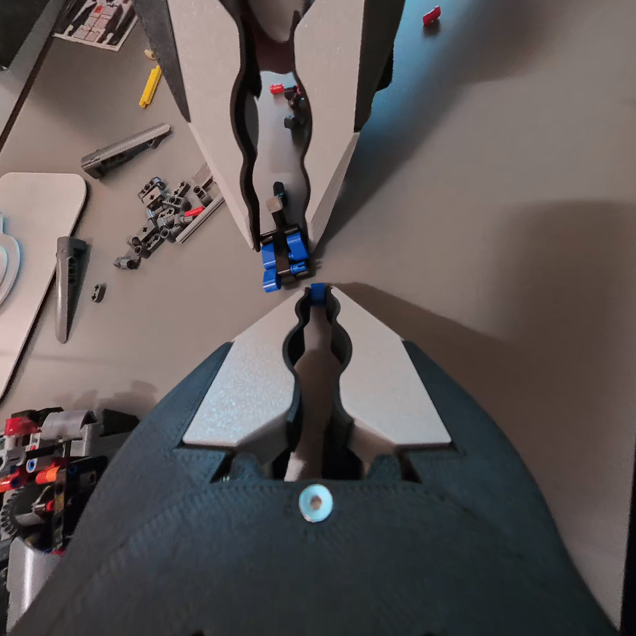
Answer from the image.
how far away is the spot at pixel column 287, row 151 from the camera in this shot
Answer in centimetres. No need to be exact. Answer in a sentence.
The distance between the lens and the spot at pixel column 287, row 151 is 19 cm.

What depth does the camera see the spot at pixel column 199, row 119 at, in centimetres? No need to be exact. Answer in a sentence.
The spot at pixel column 199, row 119 sits 11 cm from the camera.

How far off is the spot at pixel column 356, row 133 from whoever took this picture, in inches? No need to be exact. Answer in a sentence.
The camera sees the spot at pixel column 356, row 133 at a depth of 4 in.

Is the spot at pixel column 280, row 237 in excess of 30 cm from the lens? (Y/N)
N

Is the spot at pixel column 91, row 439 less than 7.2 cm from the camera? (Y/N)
N

